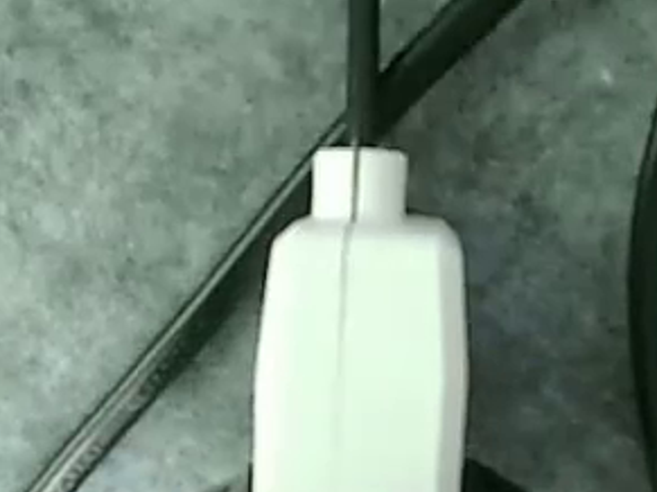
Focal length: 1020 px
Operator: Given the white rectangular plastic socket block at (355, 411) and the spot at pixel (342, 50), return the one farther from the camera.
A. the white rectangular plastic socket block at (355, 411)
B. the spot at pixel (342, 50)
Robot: B
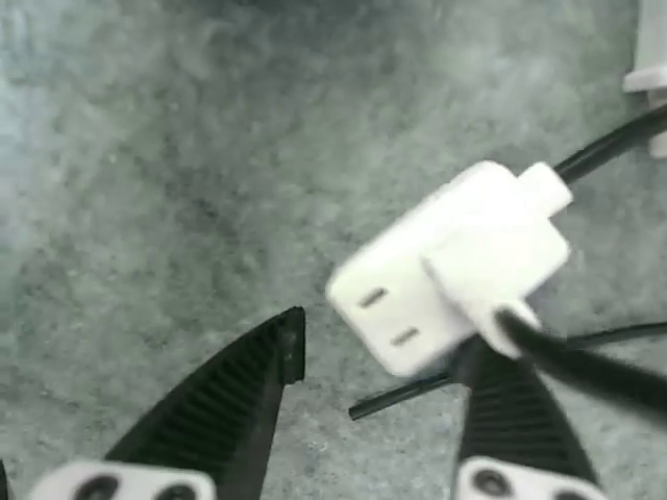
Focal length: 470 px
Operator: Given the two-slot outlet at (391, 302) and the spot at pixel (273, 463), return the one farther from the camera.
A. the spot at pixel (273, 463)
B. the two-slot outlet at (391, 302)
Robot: A
